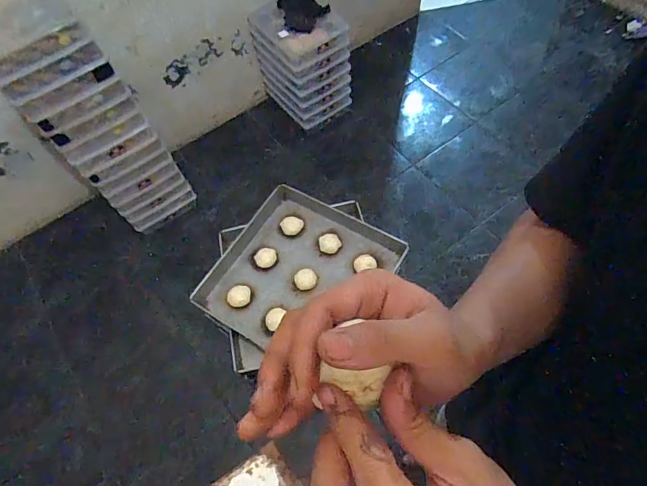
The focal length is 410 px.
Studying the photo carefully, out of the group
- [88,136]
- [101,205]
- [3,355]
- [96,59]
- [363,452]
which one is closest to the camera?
[363,452]

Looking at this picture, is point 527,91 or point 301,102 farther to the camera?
point 527,91

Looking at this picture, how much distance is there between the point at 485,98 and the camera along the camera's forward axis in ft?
6.659

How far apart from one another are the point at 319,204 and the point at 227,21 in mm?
957

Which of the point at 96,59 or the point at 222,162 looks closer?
the point at 96,59

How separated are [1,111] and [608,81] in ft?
8.458

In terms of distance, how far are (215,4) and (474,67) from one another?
1.250 meters

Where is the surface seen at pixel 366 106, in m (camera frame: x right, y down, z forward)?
(0.203, -0.642, 1.942)

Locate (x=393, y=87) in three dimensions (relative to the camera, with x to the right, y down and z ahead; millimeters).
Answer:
(354, -779, 2056)

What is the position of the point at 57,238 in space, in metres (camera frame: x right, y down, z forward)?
(-1.091, -0.019, 1.706)

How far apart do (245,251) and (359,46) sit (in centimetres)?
143.7

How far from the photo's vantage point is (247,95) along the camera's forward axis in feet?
6.350

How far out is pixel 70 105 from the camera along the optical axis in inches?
46.82

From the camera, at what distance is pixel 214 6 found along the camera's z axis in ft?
4.990

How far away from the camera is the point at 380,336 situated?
204 millimetres

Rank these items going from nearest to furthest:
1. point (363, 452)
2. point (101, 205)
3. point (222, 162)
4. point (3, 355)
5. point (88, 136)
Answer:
point (363, 452)
point (88, 136)
point (3, 355)
point (101, 205)
point (222, 162)

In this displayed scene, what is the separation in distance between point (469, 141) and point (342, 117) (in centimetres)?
59.4

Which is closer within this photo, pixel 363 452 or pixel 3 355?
pixel 363 452

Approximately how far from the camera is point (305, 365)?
199mm

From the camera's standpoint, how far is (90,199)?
1.869 metres

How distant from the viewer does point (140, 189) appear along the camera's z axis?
1.562 meters

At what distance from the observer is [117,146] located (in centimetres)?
137.3

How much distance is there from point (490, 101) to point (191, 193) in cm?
149.1
